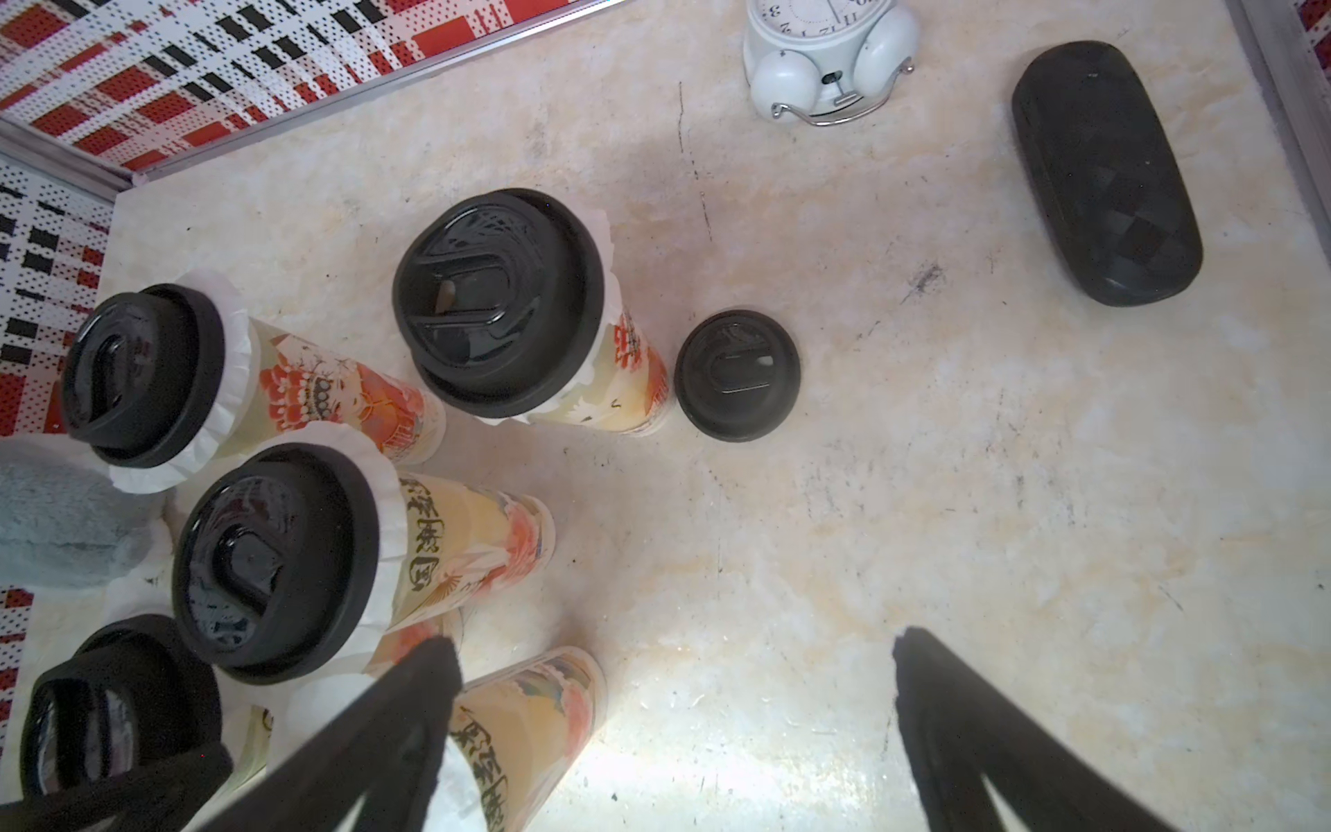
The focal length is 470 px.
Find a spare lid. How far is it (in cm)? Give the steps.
Pixel: (735, 375)
Endpoints: (737, 309), (737, 442)
Size in pixels = 442 - 309 = 133 px
True size ≈ 8.8 cm
Distance = focal length * true size / size in pixels = 470 * 8.8 / 133 = 31.1 cm
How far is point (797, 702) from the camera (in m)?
0.292
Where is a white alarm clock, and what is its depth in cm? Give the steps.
Pixel: (829, 50)
Endpoints: (744, 61), (908, 61)
Size in pixels = 908 - 744 = 164 px
True size ≈ 11.9 cm
Distance = focal length * true size / size in pixels = 470 * 11.9 / 164 = 34.1 cm
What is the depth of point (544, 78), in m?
0.447
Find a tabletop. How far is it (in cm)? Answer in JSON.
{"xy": [936, 469], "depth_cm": 29.7}
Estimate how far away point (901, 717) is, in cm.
9.6
